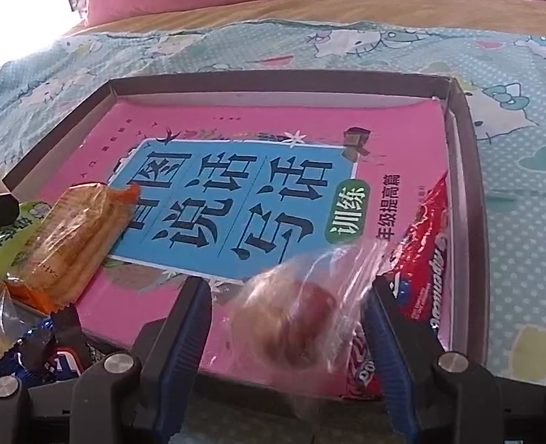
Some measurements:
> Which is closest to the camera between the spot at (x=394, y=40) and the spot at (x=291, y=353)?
The spot at (x=291, y=353)
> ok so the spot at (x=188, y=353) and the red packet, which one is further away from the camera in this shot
The red packet
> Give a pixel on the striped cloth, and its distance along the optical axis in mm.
No striped cloth in view
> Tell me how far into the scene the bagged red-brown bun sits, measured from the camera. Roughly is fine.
140 mm
